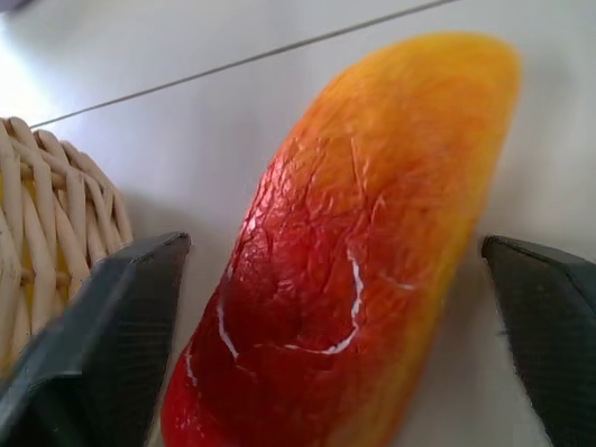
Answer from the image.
Input: Please determine how far apart the surface at (x=10, y=138) and the elongated red-yellow fruit at (x=342, y=283) are. Use millimetres. No need to be exact.
Output: approx 107 mm
Input: Give the 3D distance separating the surface at (x=569, y=219) and the surface at (x=412, y=62). Use millimetres. No need to be exact.
Output: Approximately 48 mm.
Input: Find the depth of the elongated red-yellow fruit at (x=342, y=283). Use millimetres. No need to be exact.
Output: Around 75 mm.
Input: Which is at a greater distance from the camera, the surface at (x=569, y=219) or the surface at (x=202, y=146)?
Output: Looks like the surface at (x=202, y=146).
Input: The surface at (x=129, y=143) closer than the surface at (x=333, y=127)?
Output: Nope
Input: Distance between the surface at (x=129, y=143) and the surface at (x=333, y=127) please
Use millimetres. No need to be exact.
Output: I'd say 128 mm.
Input: Any idea how far the surface at (x=155, y=213) is from the surface at (x=202, y=146) (millimetres)? No need to be exact.
Output: I get 30 mm.
